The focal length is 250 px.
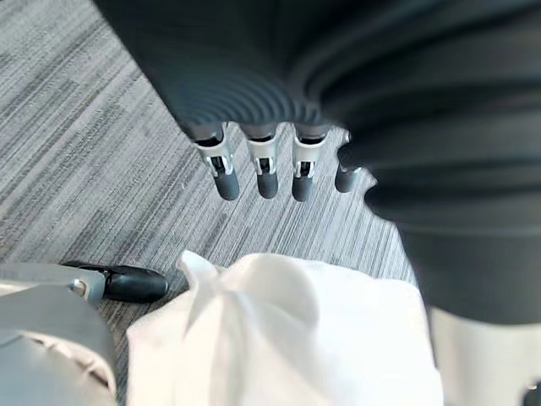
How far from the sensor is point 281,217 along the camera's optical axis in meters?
0.684

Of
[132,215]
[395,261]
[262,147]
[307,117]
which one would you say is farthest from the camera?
[395,261]

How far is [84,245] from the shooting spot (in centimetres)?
50.6

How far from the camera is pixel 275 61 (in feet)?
0.208

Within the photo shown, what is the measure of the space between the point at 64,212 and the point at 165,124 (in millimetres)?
275

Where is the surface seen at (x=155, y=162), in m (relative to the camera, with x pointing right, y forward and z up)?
(-0.279, 0.580, 0.111)

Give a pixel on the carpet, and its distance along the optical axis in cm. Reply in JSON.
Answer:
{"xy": [92, 144], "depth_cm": 53.7}

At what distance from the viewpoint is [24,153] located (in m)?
0.490

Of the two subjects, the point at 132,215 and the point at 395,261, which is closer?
the point at 132,215

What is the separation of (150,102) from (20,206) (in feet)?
1.078

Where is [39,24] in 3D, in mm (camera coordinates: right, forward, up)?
(-509, 531, 399)

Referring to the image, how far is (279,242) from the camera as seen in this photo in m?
0.671

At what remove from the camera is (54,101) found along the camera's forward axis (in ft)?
1.716

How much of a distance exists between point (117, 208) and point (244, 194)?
0.914ft

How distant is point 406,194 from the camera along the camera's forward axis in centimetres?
6.1

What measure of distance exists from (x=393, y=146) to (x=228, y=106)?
5.3 cm

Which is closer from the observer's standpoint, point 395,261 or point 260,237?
point 260,237

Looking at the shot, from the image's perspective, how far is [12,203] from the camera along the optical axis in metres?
0.471
